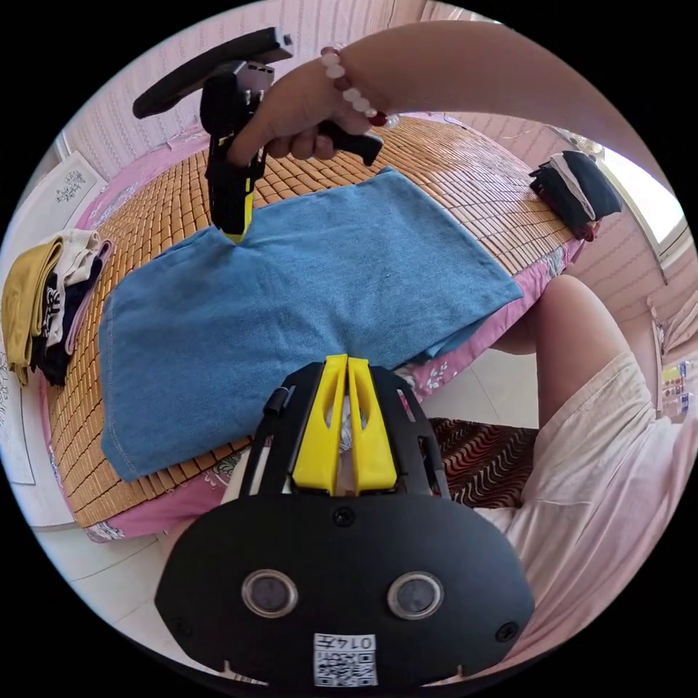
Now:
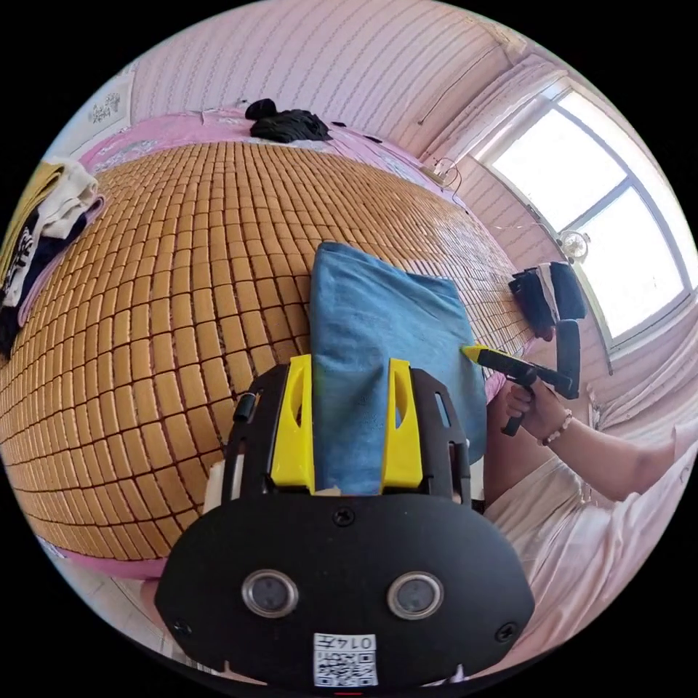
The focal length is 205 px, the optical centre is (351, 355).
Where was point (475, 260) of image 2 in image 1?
[480, 166]
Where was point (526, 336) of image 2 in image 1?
[563, 235]
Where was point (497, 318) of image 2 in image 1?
[519, 215]
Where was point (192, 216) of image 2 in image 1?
[180, 218]
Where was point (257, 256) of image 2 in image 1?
hidden
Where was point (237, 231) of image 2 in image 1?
hidden
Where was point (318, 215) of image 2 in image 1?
[286, 172]
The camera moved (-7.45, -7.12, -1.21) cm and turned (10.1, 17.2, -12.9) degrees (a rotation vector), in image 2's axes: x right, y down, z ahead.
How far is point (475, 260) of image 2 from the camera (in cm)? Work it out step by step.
Same point in image 1: (480, 166)
Lens distortion: too large to triangulate
Estimated depth ≈ 58.8 cm
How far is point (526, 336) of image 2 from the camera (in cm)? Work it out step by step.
Same point in image 1: (563, 235)
Lens distortion: too large to triangulate
Estimated depth ≈ 57.2 cm
